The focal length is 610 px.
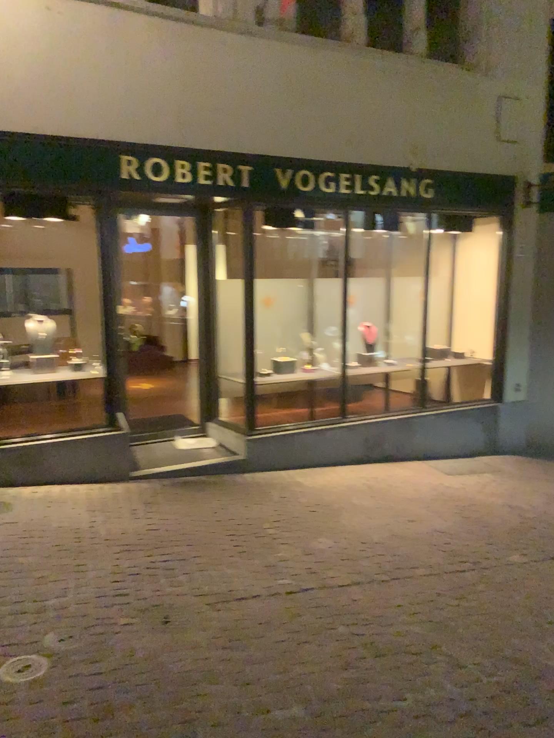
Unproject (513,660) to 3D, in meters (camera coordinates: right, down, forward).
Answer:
(1.17, 1.47, 3.02)

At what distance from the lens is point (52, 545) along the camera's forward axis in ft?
12.9

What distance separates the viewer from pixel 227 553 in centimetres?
407

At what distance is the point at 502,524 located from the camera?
4.93 metres

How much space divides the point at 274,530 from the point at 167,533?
785 millimetres

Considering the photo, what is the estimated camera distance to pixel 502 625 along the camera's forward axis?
336cm

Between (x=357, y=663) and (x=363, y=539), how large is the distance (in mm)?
1620

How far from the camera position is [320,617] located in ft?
10.9

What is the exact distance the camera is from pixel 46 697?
97.1 inches

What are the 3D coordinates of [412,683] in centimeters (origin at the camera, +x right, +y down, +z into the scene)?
(61, 145, 275)

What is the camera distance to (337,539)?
445cm

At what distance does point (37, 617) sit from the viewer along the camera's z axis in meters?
3.09

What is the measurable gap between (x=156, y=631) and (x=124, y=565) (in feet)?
2.61

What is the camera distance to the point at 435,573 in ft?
13.0

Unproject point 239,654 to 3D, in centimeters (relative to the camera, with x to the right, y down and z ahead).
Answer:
(-17, 139, 289)
